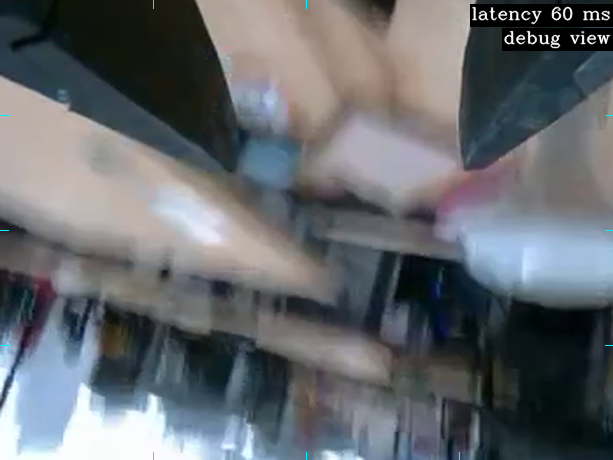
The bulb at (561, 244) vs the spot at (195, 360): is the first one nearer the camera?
Yep
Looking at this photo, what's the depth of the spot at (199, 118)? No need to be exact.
9 centimetres
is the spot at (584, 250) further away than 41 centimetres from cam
Nope
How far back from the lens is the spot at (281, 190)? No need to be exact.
81 centimetres
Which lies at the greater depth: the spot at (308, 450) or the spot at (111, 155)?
The spot at (308, 450)
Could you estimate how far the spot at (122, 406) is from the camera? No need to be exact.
365 centimetres
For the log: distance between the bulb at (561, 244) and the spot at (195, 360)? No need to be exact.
352 centimetres
